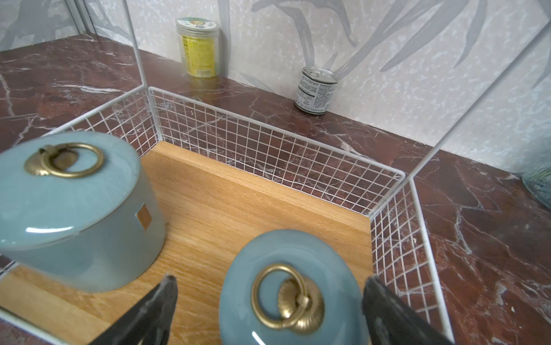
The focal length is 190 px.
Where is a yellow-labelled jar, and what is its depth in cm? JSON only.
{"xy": [198, 31], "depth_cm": 37.0}
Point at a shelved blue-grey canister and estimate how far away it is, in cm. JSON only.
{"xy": [291, 296], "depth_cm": 8.7}
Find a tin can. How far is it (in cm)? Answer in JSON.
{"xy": [318, 82], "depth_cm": 35.9}
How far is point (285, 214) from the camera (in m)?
0.223
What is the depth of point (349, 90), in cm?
42.0
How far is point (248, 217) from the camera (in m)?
0.213
